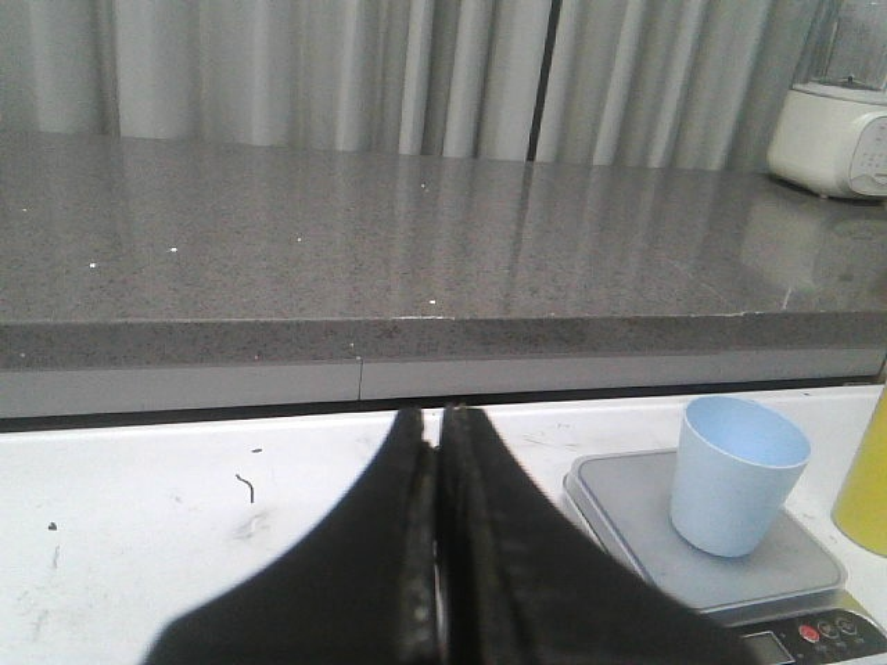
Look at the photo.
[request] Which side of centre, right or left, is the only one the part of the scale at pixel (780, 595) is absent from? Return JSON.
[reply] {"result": "left"}
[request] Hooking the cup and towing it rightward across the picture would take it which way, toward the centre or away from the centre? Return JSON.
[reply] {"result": "away from the centre"}
